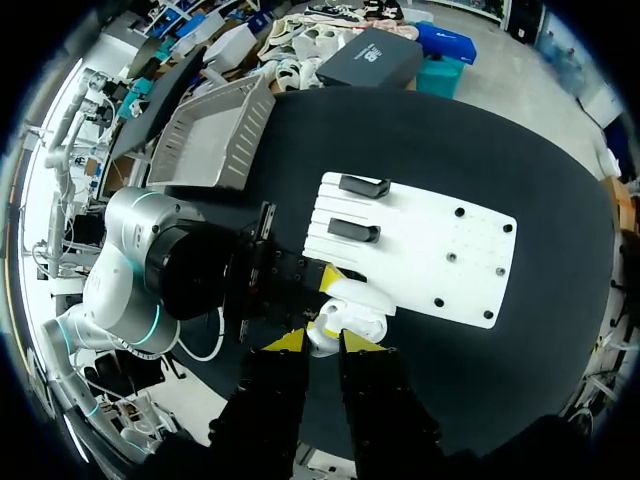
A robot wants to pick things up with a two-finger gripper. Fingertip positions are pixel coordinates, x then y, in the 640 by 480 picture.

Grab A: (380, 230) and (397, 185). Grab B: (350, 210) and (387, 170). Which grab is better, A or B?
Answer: B

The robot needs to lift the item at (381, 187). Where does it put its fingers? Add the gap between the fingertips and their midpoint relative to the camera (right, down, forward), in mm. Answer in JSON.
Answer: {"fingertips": [[362, 204], [369, 176]], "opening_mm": 42, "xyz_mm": [56, -82, 271]}

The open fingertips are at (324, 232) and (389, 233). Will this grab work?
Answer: Yes

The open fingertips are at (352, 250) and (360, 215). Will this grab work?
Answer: Yes

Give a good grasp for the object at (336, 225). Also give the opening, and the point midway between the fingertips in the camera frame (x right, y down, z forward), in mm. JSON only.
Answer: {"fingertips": [[352, 248], [360, 217]], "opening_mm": 42, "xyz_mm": [42, -24, 273]}

